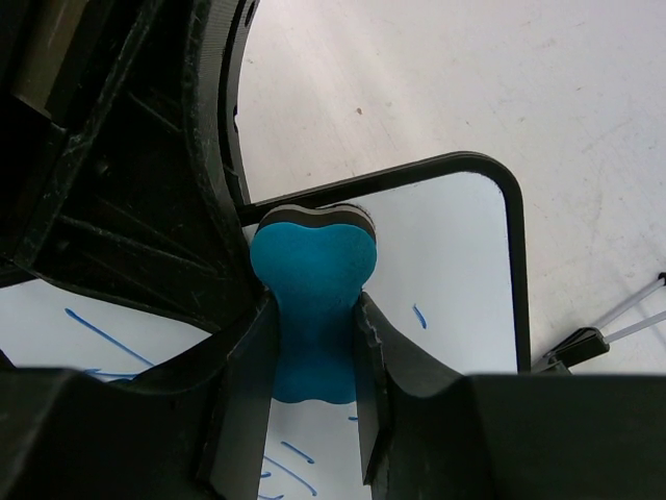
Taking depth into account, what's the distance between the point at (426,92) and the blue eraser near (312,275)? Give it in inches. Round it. About 13 inches
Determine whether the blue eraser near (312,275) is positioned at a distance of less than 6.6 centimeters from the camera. No
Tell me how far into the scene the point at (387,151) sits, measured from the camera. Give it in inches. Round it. About 15 inches
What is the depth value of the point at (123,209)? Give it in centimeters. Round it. About 12 centimeters
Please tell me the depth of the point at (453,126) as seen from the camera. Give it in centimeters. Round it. About 38 centimeters
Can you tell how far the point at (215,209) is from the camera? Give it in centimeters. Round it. About 12 centimeters
